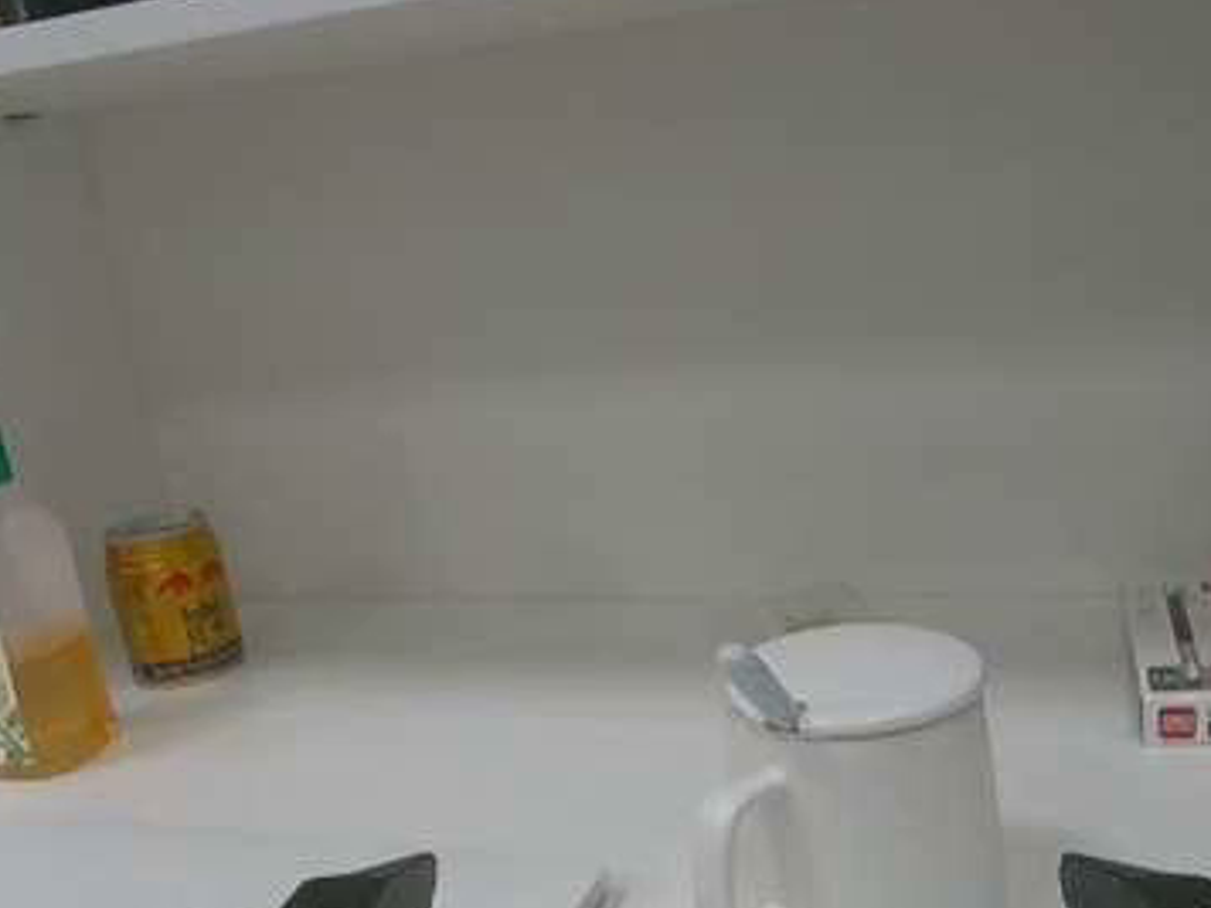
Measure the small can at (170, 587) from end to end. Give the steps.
True size ≈ 9.4 cm
Opposite edges: (153, 518), (192, 676)
Apparent size = √((192 − 153)² + (676 − 518)²) = 163 px
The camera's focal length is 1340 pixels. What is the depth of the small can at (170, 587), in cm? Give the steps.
Distance from the camera = focal length × true size ÷ apparent size = 1340 × 9.4 ÷ 163 = 77.3 cm
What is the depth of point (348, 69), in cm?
75.8
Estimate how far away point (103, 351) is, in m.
0.856
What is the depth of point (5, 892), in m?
0.533
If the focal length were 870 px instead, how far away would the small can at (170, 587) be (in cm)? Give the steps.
Distance from the camera = focal length × true size ÷ apparent size = 870 × 9.4 ÷ 163 = 50.2 cm
